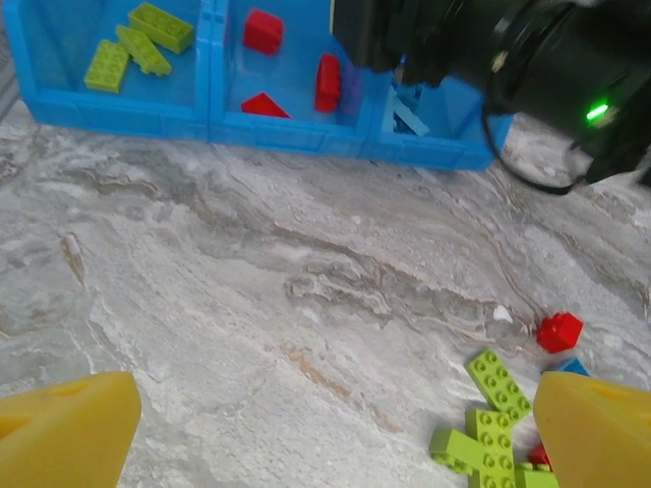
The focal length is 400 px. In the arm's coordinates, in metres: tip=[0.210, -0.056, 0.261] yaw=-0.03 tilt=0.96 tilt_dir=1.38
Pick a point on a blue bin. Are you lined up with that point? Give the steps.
Blue bin: pixel (55, 35)
Going straight down, the gripper lands at: (260, 440)
Offset right in the image ≈ -0.219 m
Offset up in the image ≈ 0.323 m
Image right, in the arm's axes = (cos(yaw), sin(yaw)) = (cos(-0.03), sin(-0.03)) = (1.000, -0.030)
Image up, in the arm's axes = (-sin(yaw), cos(yaw)) = (0.030, 1.000)
Move = offset right × image right + offset up × image up = -0.219 × (1.000, -0.030) + 0.323 × (0.030, 1.000) = (-0.209, 0.330) m
New position = tip + move = (0.210, -0.056) + (-0.209, 0.330) = (0.001, 0.274) m
Distance to move = √((-0.209)² + 0.330²) = 0.391 m
Lined up (within 0.02 m)? 0.391 ≥ 0.02, so no
